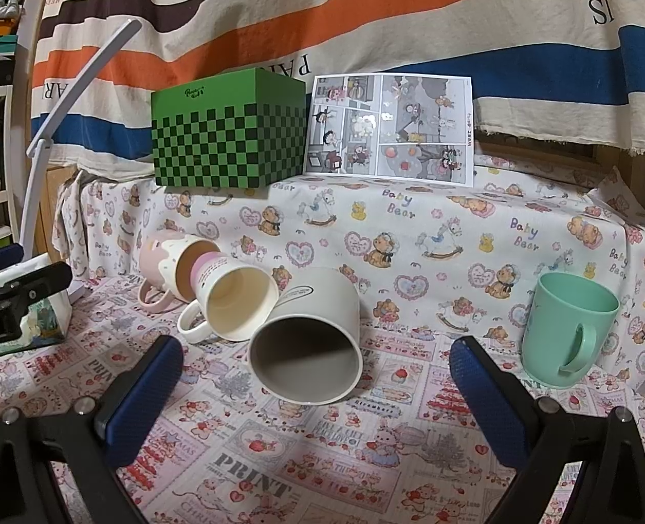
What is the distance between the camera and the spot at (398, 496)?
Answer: 150 millimeters.
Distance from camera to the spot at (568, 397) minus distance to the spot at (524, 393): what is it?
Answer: 134 millimeters.
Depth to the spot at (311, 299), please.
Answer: 232 millimeters.
